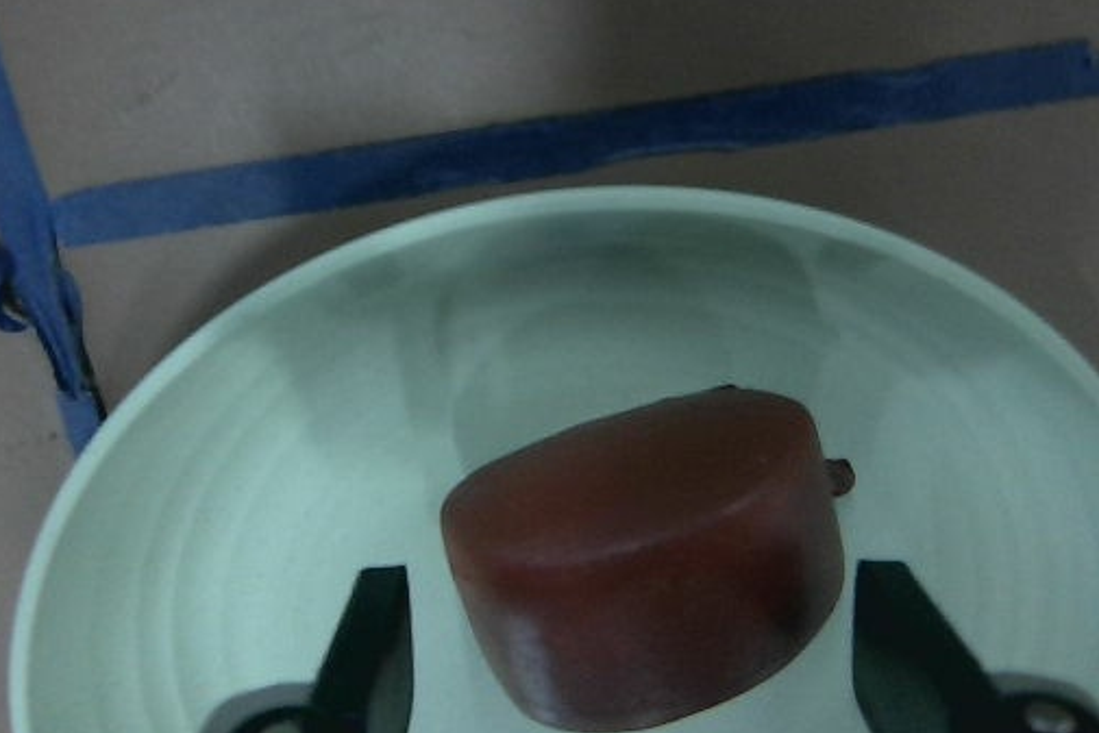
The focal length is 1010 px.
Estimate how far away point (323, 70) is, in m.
0.157
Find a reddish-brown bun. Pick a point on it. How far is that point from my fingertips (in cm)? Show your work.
Where the fingertips would meet: pixel (627, 614), depth ≈ 16.0 cm
Reddish-brown bun: pixel (647, 555), depth ≈ 14.1 cm
Forward = object depth - fingertip depth = 14.1 - 16.0 = -1.9 cm
Right of the fingertips ≈ 0.1 cm
Down from the fingertips ≈ -1.6 cm
Straight-line distance = √(forward² + right² + down²) = √((-1.9)² + 0.1² + (-1.6)²) = 2.5 cm
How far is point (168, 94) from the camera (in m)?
0.158
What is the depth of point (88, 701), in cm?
17.3
